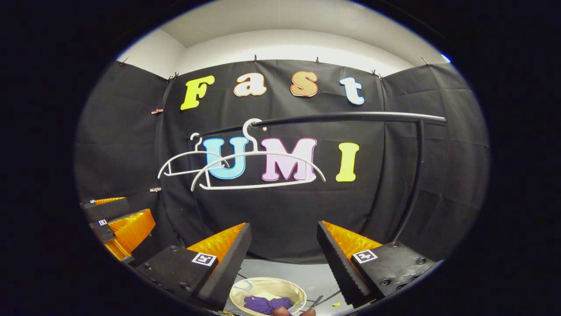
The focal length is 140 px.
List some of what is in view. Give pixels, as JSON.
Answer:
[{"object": "round cream hamper", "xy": [263, 287]}, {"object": "grey floor", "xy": [315, 281]}, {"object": "black upright post", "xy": [417, 175]}]

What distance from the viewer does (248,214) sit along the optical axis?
89.3 centimetres

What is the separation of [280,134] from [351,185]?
0.62 meters

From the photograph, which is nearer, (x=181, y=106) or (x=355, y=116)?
(x=355, y=116)

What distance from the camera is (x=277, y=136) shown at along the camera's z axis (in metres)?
0.84

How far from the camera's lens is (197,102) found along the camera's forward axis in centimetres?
80.9

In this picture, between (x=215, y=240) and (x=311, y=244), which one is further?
(x=311, y=244)

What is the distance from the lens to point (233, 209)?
0.89 m

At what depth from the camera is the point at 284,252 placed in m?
0.93

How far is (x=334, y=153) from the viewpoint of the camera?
858 millimetres

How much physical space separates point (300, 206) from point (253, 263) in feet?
2.79

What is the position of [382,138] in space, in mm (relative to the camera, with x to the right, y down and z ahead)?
(774, -202, 864)

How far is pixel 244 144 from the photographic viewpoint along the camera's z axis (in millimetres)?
836

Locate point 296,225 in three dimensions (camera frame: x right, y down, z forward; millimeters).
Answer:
(103, 521, 907)

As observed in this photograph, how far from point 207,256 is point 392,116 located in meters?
0.30

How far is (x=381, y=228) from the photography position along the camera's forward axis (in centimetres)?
79.8

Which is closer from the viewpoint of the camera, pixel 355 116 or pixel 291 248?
pixel 355 116

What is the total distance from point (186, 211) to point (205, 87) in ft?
3.66
